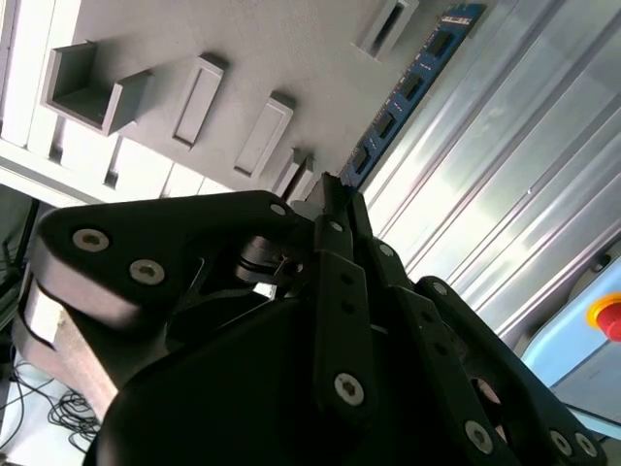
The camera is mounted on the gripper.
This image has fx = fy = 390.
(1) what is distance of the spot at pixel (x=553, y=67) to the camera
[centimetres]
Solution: 24.0 centimetres
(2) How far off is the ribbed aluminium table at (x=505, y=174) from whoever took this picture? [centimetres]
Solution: 27.7 centimetres
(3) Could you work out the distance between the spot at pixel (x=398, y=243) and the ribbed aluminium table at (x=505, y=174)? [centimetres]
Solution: 9.2 centimetres
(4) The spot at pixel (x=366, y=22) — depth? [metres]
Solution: 0.221 metres
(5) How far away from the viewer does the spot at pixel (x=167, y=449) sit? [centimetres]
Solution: 5.2 centimetres
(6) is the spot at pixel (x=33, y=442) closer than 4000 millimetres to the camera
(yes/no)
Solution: yes
